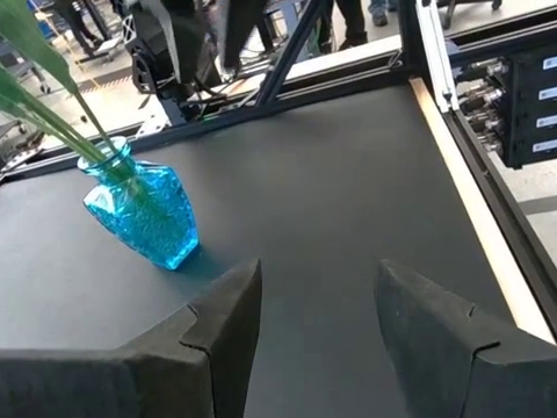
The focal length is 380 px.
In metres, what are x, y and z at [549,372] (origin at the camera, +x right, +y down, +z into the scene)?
(0.033, 0.020, 0.044)

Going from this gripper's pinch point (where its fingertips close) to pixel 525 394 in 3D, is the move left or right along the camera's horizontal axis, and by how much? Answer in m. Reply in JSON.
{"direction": "right", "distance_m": 0.020}

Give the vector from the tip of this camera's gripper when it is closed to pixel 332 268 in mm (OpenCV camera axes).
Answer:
(32, 29, 201)

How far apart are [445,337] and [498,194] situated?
0.293 meters

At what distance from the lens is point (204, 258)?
370 mm

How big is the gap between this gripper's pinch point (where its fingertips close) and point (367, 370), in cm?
16.0

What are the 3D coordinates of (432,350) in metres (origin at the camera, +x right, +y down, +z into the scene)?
(0.030, 0.027, 0.071)

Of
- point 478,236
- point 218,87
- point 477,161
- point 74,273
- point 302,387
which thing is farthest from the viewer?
point 218,87

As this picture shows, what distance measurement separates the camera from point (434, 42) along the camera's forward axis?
1.422ft

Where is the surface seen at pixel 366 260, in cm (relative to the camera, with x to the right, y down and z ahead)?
(7.1, 4.2, 30.5)

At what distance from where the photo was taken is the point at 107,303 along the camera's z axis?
369 millimetres

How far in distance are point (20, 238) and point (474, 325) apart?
608 millimetres

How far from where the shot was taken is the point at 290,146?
0.476 m

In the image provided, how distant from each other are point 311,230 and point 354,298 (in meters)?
0.089

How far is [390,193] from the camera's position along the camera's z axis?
356 mm

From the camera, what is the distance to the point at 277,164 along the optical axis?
45.6 centimetres

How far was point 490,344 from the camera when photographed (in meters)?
0.060

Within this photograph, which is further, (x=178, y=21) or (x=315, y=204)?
(x=315, y=204)

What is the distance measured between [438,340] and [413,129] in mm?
389

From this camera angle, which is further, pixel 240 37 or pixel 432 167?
pixel 432 167

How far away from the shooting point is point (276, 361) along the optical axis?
0.264 m

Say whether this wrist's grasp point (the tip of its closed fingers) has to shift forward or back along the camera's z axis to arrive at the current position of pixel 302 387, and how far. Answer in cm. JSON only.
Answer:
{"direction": "forward", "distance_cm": 13.5}

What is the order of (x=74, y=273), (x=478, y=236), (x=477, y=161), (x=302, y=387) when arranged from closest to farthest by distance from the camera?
(x=302, y=387) → (x=478, y=236) → (x=477, y=161) → (x=74, y=273)

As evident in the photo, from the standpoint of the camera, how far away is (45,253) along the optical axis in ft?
1.562

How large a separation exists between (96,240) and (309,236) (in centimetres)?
27.2

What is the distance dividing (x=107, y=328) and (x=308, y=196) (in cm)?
22.7

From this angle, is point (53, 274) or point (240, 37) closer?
point (240, 37)
